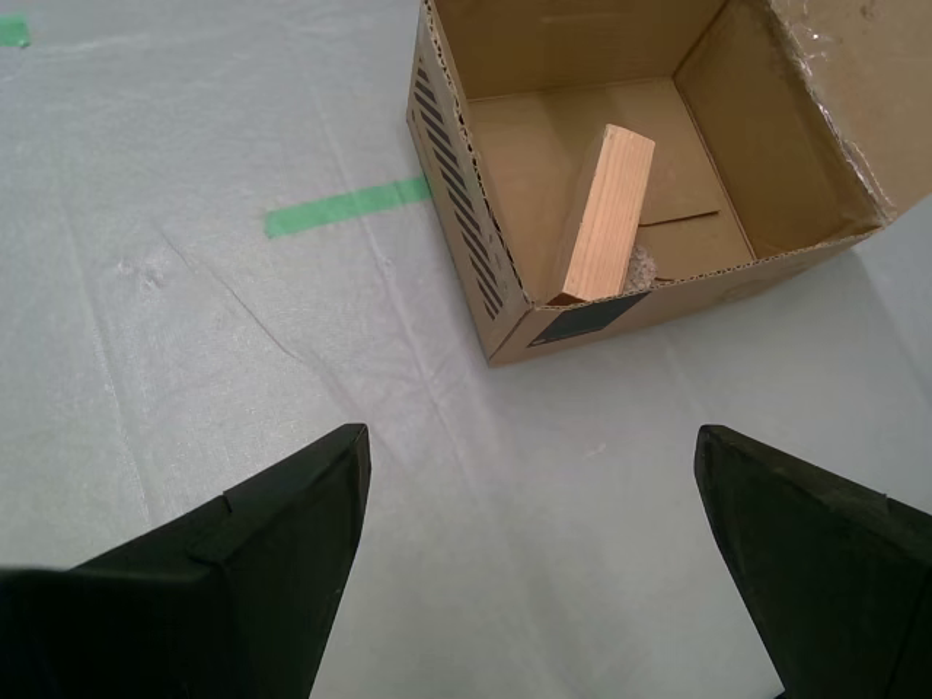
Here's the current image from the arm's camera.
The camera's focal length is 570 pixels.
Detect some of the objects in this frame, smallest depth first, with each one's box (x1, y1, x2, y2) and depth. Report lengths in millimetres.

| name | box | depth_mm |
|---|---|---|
| wooden block | [548, 125, 654, 303] | 338 |
| green tape strip | [265, 176, 431, 239] | 378 |
| cardboard box | [408, 0, 932, 366] | 382 |

